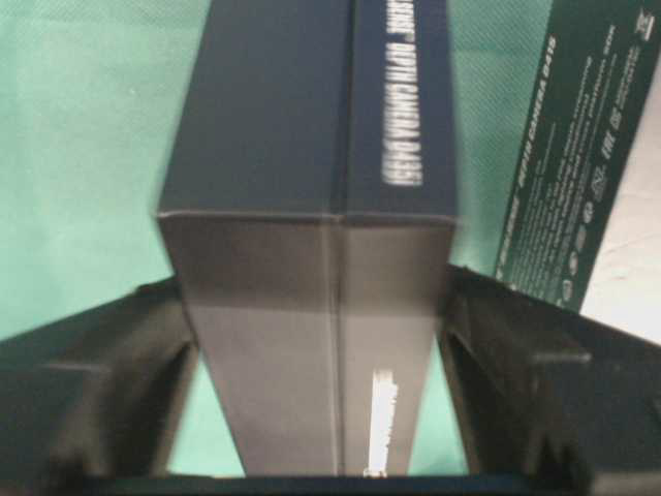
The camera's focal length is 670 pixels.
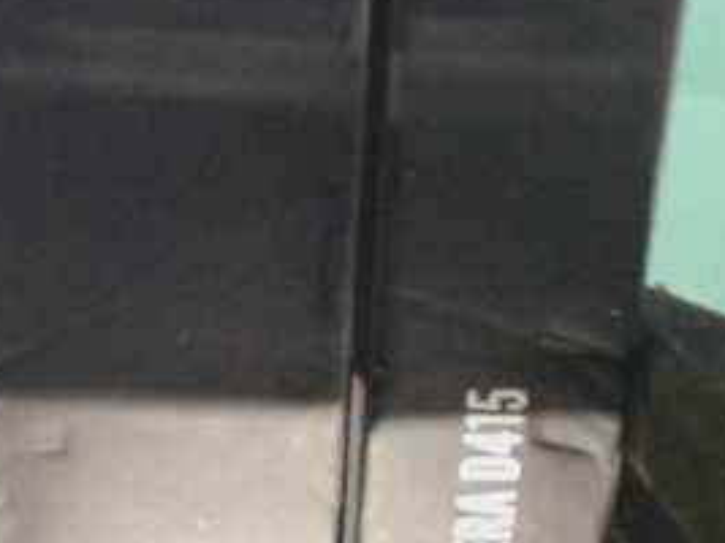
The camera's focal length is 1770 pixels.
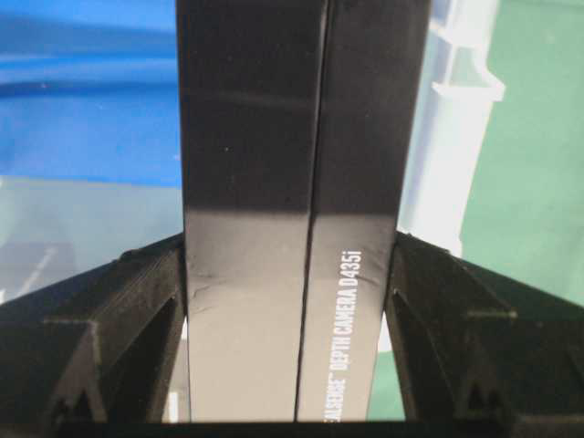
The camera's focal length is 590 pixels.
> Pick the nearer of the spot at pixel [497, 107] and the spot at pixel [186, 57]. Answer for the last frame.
Between the spot at pixel [497, 107] and the spot at pixel [186, 57], the one more in the foreground is the spot at pixel [186, 57].
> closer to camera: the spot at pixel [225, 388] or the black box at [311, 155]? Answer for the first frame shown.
Of the spot at pixel [225, 388] and the black box at [311, 155], the lower depth value goes to the black box at [311, 155].
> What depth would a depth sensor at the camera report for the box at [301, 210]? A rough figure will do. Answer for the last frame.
The distance from the camera to the box at [301, 210] is 13 cm.
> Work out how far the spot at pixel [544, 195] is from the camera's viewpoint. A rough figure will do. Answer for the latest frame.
The camera sees the spot at pixel [544, 195] at a depth of 44 cm.
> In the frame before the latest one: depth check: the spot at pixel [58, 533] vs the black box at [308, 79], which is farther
Out of the spot at pixel [58, 533] and the black box at [308, 79], the one further from the camera is the spot at pixel [58, 533].
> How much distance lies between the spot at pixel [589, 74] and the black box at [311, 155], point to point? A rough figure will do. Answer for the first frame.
From the spot at pixel [589, 74] to the black box at [311, 155] it is 11 cm.
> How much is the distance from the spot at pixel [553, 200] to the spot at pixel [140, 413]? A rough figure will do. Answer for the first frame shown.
The distance separating the spot at pixel [553, 200] and the spot at pixel [140, 413] is roughly 13 cm.
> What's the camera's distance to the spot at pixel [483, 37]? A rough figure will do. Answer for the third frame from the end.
Along the camera's viewing axis, the spot at pixel [483, 37] is 22 cm out.
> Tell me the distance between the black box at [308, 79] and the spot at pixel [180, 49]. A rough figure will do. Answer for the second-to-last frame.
The actual distance between the black box at [308, 79] and the spot at pixel [180, 49] is close to 1 cm.
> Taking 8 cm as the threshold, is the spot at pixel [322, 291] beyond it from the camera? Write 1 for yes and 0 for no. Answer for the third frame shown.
1
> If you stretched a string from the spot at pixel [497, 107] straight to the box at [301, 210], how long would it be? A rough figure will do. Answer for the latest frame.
The distance from the spot at pixel [497, 107] to the box at [301, 210] is 32 cm.
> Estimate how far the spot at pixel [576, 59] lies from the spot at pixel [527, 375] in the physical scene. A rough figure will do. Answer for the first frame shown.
Between the spot at pixel [527, 375] and the spot at pixel [576, 59], the distance is 12 cm.
